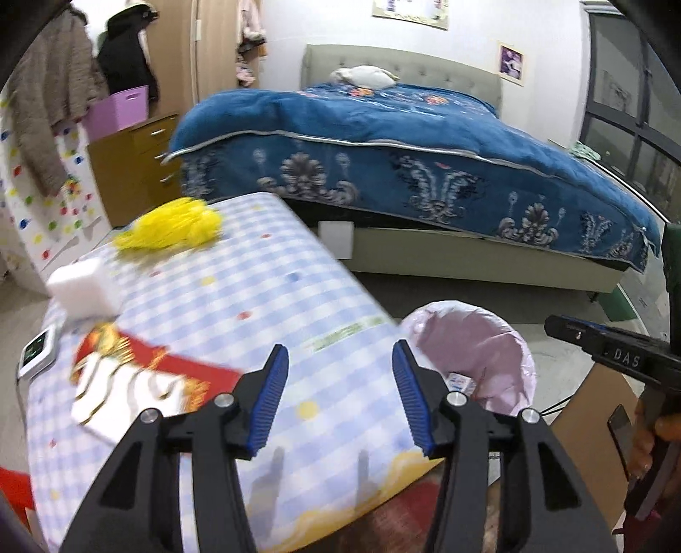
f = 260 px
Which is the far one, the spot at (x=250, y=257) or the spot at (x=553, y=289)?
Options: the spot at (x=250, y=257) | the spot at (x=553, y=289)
the spot at (x=553, y=289)
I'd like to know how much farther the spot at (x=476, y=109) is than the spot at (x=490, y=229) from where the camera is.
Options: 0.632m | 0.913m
0.913m
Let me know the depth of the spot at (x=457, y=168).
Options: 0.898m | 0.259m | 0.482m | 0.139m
0.482m
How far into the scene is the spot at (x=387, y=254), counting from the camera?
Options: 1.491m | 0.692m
0.692m
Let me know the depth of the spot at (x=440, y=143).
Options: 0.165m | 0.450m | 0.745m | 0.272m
0.450m
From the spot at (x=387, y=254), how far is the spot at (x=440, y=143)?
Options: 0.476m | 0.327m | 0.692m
0.327m
